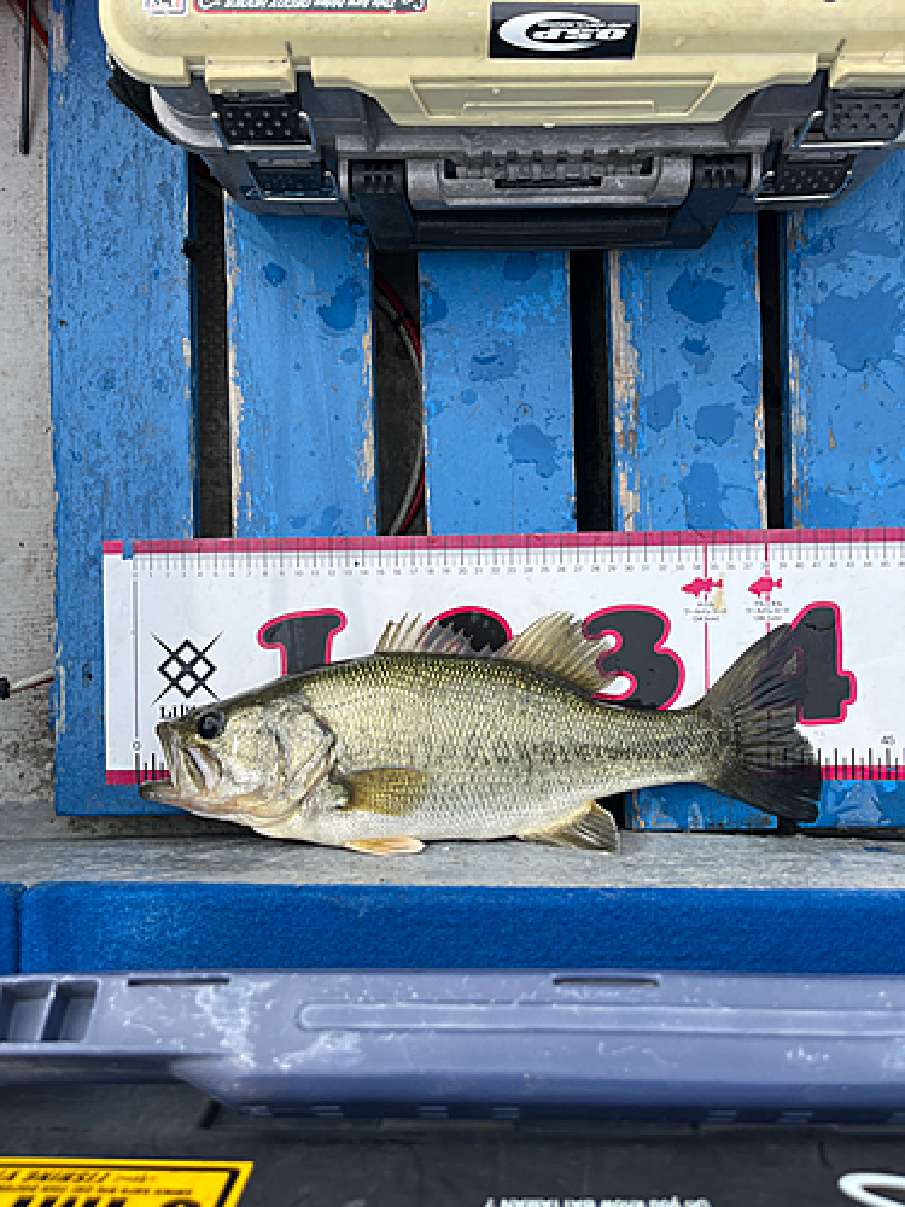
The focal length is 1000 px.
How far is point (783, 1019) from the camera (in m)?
0.459
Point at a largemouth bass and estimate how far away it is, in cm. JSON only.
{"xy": [479, 744], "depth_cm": 61.0}
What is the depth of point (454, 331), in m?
0.661
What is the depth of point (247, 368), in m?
0.659
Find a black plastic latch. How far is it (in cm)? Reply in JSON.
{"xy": [264, 119], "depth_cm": 53.4}
